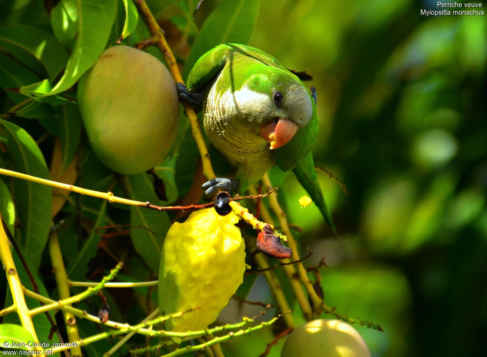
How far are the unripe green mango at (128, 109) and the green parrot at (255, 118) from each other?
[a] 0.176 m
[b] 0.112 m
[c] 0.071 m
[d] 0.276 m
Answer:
b
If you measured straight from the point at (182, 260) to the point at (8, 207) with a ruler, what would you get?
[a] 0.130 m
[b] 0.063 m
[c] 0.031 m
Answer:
a
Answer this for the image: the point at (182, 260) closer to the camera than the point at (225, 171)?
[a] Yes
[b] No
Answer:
a
